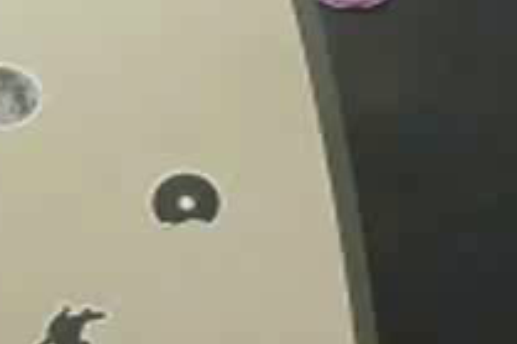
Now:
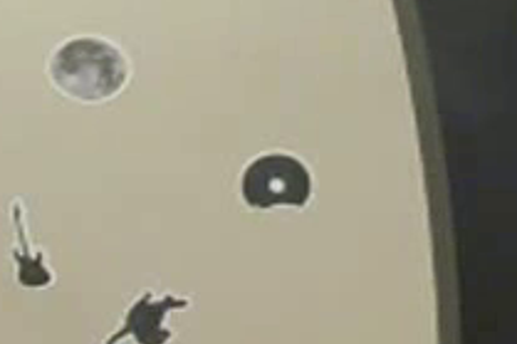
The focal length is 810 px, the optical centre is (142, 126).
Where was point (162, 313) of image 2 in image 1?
[81, 325]
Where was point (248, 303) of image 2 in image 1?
[164, 315]
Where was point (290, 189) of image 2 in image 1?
[200, 206]
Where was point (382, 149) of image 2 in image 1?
[291, 166]
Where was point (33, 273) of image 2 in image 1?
out of view
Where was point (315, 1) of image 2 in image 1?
[221, 25]
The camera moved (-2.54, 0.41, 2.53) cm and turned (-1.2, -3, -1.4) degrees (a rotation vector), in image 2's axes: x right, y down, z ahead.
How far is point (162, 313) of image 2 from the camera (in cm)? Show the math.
In image 1: (81, 325)
Lens distortion: too large to triangulate
Estimated depth ≈ 44.2 cm
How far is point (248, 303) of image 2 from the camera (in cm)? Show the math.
In image 1: (164, 315)
Lens distortion: too large to triangulate
Estimated depth ≈ 45.1 cm
